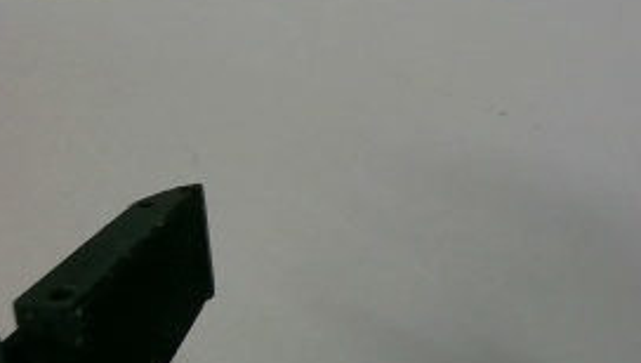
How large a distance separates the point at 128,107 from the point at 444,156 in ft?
0.44

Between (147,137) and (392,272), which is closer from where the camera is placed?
(392,272)

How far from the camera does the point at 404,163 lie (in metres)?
0.18

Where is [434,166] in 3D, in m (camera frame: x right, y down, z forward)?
(0.041, -0.005, 0.178)

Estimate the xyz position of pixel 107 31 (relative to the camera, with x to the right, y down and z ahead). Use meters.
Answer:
(-0.105, -0.075, 0.269)

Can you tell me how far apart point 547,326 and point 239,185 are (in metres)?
0.11

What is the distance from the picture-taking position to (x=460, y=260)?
0.15 metres

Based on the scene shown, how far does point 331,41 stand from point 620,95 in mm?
128

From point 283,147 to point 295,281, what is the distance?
5.9 centimetres

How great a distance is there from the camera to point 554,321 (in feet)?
0.44

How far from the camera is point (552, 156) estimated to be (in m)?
0.17

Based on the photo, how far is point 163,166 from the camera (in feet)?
0.65

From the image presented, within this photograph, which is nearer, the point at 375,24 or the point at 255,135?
the point at 255,135

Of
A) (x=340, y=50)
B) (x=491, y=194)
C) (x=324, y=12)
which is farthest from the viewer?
(x=324, y=12)

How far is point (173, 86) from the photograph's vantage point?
0.756 feet

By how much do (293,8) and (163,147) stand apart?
10.6 cm

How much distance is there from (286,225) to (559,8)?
0.565 feet

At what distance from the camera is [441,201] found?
16.8 centimetres

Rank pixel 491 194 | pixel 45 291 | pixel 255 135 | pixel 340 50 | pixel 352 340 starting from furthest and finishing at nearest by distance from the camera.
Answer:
pixel 340 50 → pixel 255 135 → pixel 491 194 → pixel 352 340 → pixel 45 291

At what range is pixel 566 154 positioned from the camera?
0.567 ft

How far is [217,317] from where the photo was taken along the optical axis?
0.499 feet

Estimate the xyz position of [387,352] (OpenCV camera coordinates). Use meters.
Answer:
(0.018, 0.046, 0.137)

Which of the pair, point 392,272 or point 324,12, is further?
point 324,12
